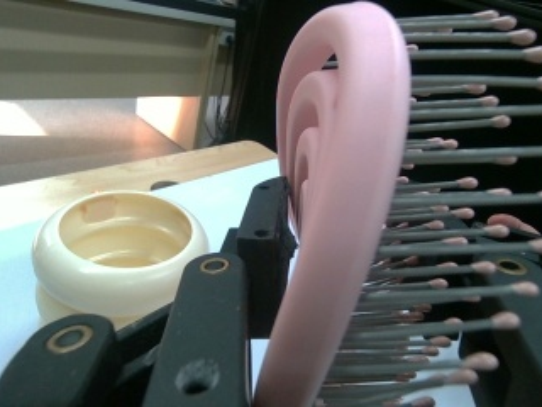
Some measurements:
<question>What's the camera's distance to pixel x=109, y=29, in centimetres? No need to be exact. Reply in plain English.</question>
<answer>Along the camera's viewing axis, pixel x=109, y=29 is 144 cm out.</answer>
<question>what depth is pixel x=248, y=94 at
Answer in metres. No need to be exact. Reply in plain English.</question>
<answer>The estimated depth of pixel x=248, y=94 from the camera is 1.50 m.</answer>
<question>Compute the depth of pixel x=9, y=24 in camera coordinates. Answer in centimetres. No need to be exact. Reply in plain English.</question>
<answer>Along the camera's viewing axis, pixel x=9, y=24 is 124 cm out.</answer>
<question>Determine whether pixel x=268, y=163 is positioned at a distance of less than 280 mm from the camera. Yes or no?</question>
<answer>no</answer>
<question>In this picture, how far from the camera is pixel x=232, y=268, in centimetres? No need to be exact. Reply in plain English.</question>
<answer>From the viewpoint of this photo, pixel x=232, y=268 is 8 cm away.</answer>
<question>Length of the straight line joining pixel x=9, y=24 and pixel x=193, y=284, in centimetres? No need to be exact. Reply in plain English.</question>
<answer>Pixel x=193, y=284 lies at a distance from pixel x=9, y=24 of about 154 cm.</answer>
